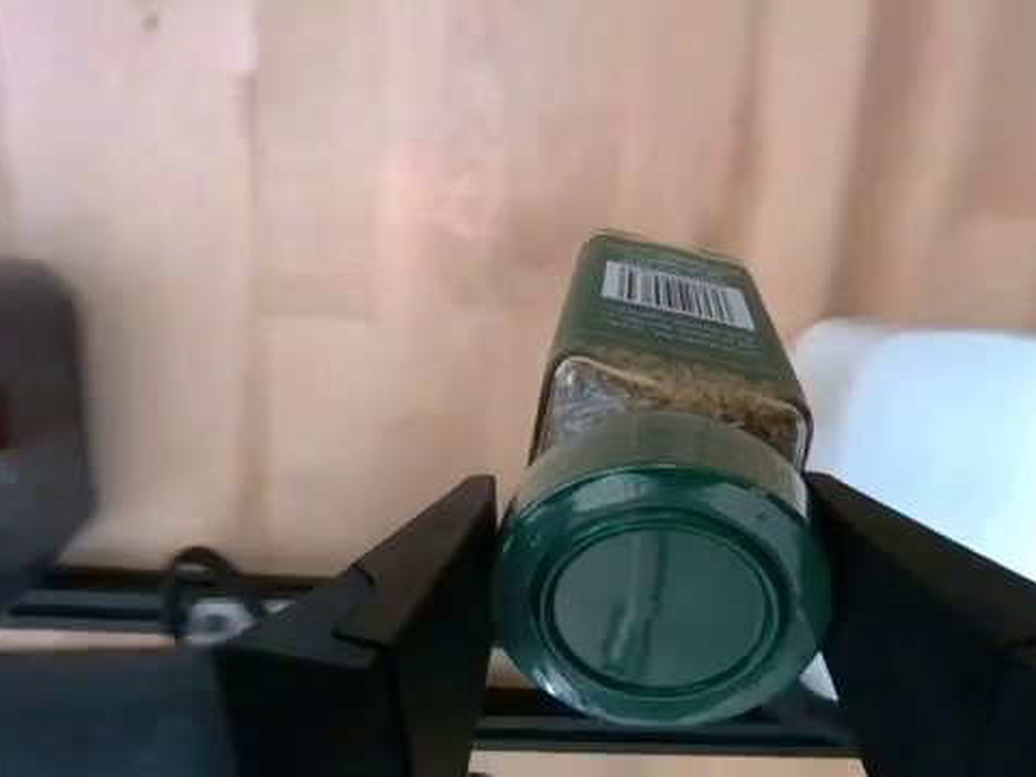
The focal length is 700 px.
To pick up the green-lidded spice jar at (665, 575), how wide is it across (mm)? Number only.
36
What's the distance to the green-lidded spice jar at (665, 575) from the camera position (mm)? Number only.
86
